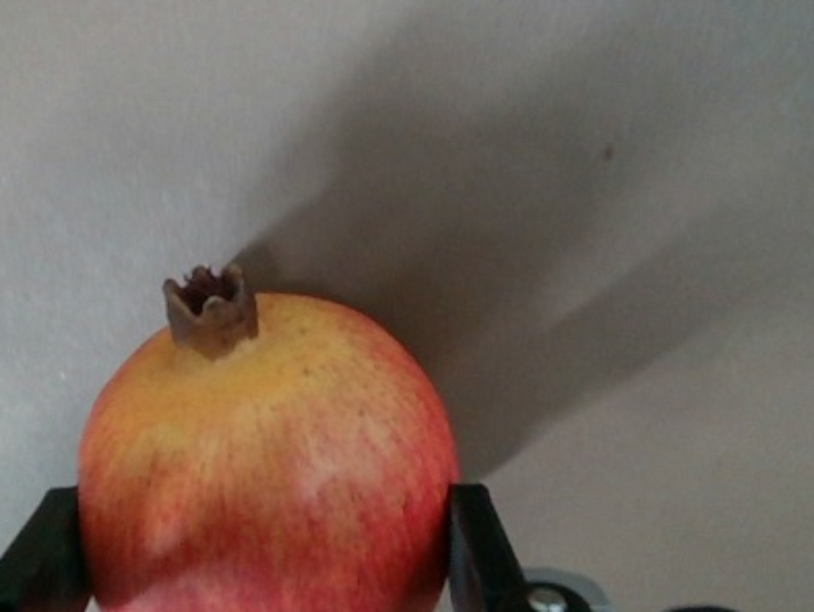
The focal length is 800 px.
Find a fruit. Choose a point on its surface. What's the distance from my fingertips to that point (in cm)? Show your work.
Where the fingertips would meet: at (268, 515), depth ≈ 16.4 cm
Fruit: at (267, 464), depth ≈ 12.8 cm
Ahead = object depth - fingertip depth = 12.8 - 16.4 = -3.6 cm
Right of the fingertips ≈ 0.2 cm
Down from the fingertips ≈ -2.1 cm
Total distance = sqrt(ahead^2 + right^2 + down^2) = sqrt((-3.6)^2 + 0.2^2 + (-2.1)^2) = 4.2 cm
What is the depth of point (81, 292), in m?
0.19
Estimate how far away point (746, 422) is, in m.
0.17
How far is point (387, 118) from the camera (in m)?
0.17
